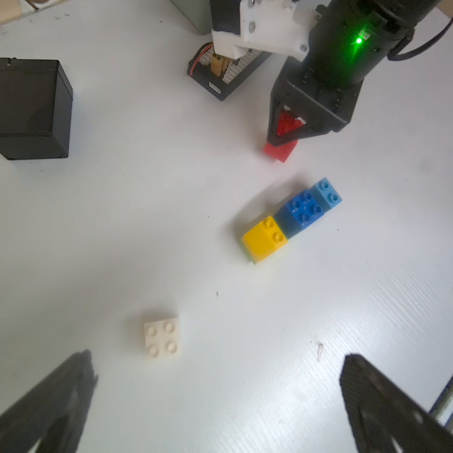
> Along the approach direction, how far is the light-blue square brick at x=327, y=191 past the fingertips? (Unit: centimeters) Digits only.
20.5
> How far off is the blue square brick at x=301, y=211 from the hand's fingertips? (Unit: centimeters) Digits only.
20.2
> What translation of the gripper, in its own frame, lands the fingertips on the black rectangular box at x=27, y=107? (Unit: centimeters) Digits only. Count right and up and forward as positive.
[-20.5, 6.4, 23.7]
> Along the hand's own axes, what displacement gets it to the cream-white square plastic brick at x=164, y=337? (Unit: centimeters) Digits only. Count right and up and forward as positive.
[-4.7, -10.2, 9.8]
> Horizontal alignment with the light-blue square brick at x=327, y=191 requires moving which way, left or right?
right
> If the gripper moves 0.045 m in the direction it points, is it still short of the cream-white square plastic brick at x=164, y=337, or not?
yes
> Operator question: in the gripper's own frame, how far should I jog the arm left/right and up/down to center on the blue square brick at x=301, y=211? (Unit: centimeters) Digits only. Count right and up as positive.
[8.7, -2.6]
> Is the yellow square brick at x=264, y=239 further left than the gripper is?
no
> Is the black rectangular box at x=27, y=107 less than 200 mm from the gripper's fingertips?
no
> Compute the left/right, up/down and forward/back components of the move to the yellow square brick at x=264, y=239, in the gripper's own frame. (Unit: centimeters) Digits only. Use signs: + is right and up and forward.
[4.9, -5.0, 16.8]
